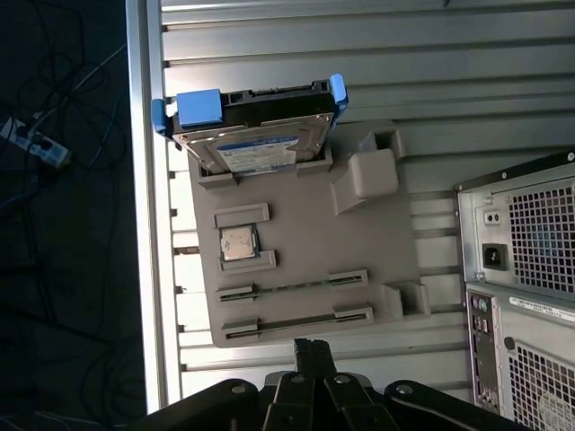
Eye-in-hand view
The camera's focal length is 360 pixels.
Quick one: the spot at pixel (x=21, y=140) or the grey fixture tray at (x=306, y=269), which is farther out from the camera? The spot at pixel (x=21, y=140)
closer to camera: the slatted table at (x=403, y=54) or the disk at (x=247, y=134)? The disk
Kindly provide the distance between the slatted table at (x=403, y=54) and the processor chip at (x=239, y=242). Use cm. 26.6cm
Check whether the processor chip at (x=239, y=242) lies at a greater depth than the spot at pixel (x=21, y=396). No
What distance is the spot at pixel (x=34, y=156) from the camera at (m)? 1.139m
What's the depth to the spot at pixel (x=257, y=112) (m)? 0.217m
